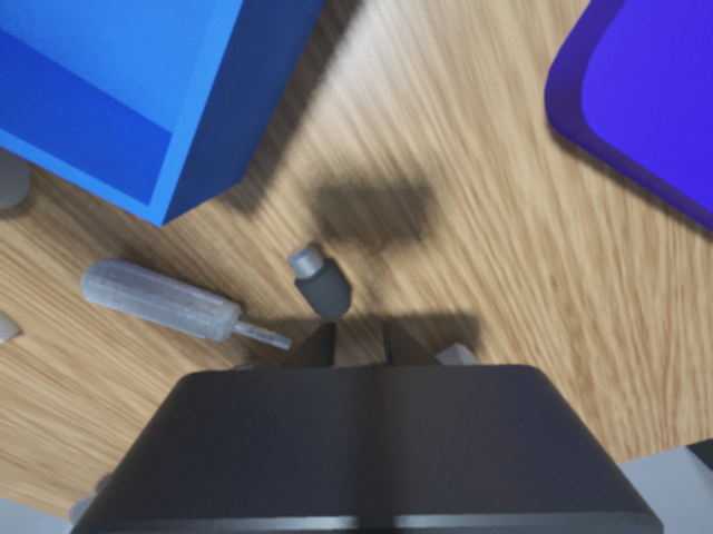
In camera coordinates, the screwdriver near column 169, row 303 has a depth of 13.1 cm.
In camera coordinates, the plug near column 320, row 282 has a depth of 12.6 cm.
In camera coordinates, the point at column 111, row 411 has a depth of 20.0 cm.
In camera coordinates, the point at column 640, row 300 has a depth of 16.2 cm.
